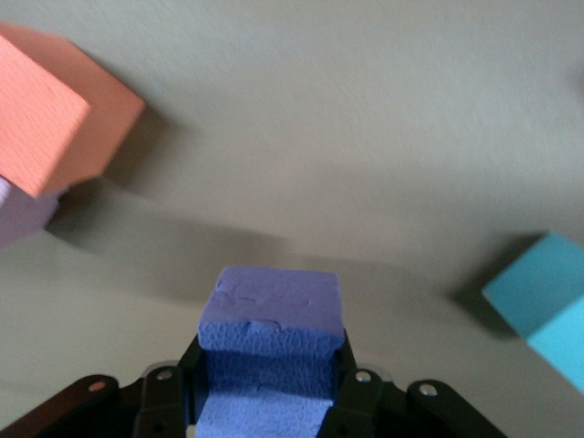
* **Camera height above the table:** 9.1 inches
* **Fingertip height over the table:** 3.7 inches
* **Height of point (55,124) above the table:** 2.4 inches
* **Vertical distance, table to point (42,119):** 2.5 inches
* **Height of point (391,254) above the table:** 0.0 inches
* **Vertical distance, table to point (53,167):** 2.3 inches
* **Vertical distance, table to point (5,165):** 2.5 inches
